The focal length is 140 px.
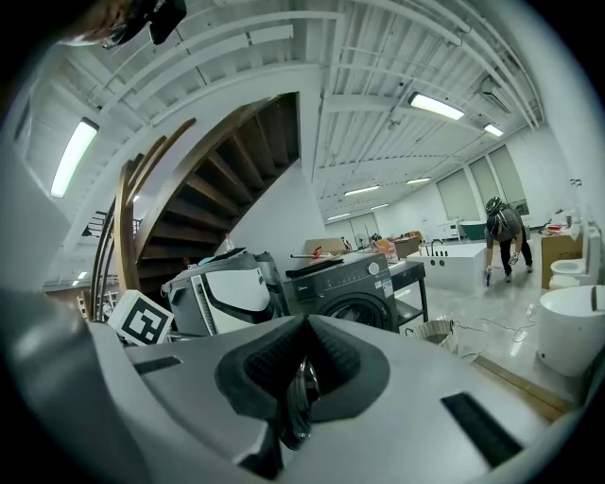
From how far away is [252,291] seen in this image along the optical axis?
935 millimetres

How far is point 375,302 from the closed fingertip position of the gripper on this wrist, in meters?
0.825

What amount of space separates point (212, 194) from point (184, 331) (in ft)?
4.529

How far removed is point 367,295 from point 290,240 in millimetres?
1754

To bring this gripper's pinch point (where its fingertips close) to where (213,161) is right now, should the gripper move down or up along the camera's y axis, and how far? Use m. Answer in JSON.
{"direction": "up", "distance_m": 0.814}

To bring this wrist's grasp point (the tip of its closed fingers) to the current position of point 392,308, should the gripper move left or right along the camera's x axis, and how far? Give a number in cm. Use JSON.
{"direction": "right", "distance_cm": 54.9}

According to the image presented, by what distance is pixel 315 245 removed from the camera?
2251mm

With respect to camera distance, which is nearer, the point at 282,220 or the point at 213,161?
the point at 213,161

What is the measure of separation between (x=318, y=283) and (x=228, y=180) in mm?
1523

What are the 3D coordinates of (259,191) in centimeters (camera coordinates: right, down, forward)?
(-75.4, -87.5, 229.6)

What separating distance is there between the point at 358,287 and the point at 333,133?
2.507 m

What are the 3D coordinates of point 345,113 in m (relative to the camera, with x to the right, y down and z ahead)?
(0.621, -1.934, 1.672)

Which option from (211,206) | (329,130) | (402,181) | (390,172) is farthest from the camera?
(402,181)

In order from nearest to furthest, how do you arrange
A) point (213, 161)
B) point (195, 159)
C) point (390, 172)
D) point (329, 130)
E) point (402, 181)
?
point (195, 159) → point (213, 161) → point (329, 130) → point (390, 172) → point (402, 181)

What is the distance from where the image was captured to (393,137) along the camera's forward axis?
2.313 m

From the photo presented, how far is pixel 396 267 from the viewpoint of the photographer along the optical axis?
135.7 cm

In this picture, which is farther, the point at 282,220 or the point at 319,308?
the point at 282,220

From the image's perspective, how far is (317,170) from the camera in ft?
10.408

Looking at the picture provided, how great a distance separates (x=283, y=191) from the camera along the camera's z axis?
2405 mm

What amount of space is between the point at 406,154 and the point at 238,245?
460.0cm

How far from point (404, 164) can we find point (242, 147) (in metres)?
4.372

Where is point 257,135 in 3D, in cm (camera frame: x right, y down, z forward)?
(-51.5, -119.4, 133.5)

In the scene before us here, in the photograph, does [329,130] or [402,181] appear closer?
[329,130]

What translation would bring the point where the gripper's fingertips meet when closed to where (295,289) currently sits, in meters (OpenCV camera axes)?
(-0.039, 0.199, 0.643)

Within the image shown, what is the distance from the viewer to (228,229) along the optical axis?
2172 millimetres

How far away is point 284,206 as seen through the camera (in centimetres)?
239.6

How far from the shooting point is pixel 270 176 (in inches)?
89.85
